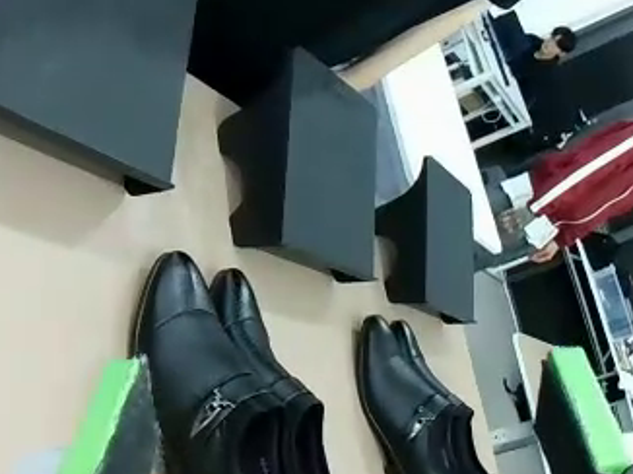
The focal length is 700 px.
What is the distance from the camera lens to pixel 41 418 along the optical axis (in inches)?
18.63

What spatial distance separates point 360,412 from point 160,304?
38.2cm

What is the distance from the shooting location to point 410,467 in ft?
2.807

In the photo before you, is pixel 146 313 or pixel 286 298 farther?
pixel 286 298

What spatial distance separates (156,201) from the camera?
26.78 inches

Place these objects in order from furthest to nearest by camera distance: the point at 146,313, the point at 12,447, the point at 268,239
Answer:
the point at 268,239 → the point at 146,313 → the point at 12,447

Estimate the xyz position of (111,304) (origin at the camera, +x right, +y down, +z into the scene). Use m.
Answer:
(-0.174, 0.059, 0.581)

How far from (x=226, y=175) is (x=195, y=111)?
0.083 metres

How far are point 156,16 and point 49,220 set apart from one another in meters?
0.207

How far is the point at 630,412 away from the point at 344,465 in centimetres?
392.0

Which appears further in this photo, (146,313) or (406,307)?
(406,307)

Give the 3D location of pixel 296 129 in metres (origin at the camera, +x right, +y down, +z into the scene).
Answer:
(-0.023, -0.121, 0.783)

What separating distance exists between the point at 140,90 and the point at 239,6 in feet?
1.051

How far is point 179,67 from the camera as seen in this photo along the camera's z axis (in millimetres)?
629

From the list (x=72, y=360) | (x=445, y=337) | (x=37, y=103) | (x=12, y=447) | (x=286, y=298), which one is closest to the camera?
(x=12, y=447)

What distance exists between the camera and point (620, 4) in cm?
499.7

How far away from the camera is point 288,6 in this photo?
84.2 centimetres

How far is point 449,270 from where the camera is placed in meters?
1.152

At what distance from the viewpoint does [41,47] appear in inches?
19.18

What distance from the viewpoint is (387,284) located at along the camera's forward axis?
1099 mm

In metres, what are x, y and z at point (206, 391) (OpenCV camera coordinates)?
(-0.088, 0.124, 0.549)

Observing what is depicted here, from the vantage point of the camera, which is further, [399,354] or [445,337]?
[445,337]

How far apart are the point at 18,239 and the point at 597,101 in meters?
5.217
